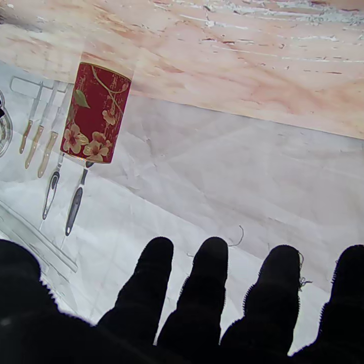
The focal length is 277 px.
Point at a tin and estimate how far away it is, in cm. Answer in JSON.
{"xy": [96, 112], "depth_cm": 49.2}
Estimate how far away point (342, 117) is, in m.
0.358
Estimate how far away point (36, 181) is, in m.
0.837
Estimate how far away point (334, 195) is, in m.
0.453
